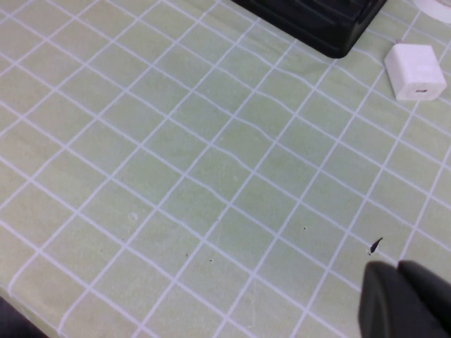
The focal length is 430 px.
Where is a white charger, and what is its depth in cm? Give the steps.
Position in the image: (415, 70)
Edge pixels: (404, 44), (424, 100)
Size in pixels = √((424 - 404)² + (100 - 44)²) = 59 px
Real size ≈ 6.3 cm
Depth = focal length × real size / size in pixels = 430 × 6.3 / 59 = 45.9 cm
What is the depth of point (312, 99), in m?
0.436
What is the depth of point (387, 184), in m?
0.404
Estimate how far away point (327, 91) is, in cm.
44.4
